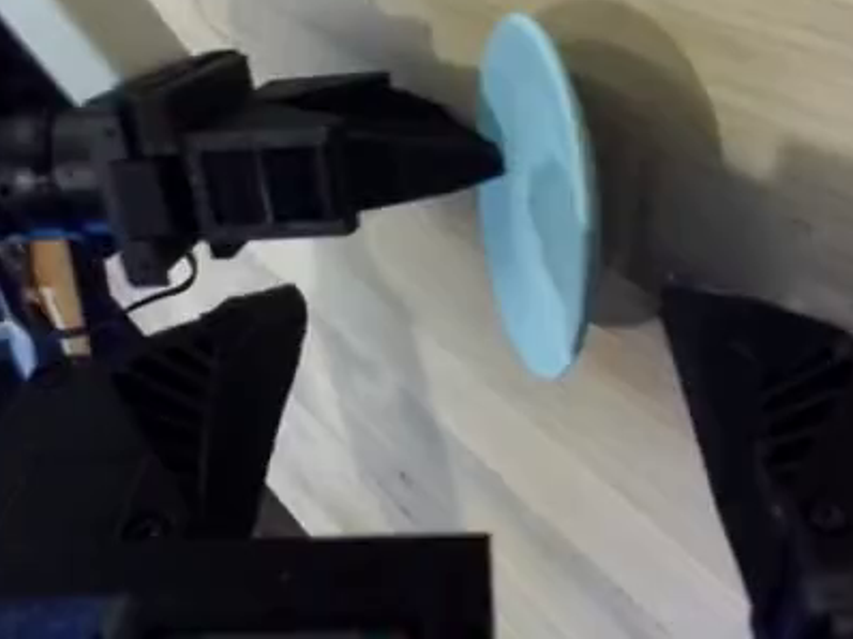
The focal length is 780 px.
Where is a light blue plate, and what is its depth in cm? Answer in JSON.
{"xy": [541, 228], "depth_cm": 25.5}
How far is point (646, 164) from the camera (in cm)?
24.8
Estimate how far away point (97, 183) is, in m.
0.28
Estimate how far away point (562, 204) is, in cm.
22.8
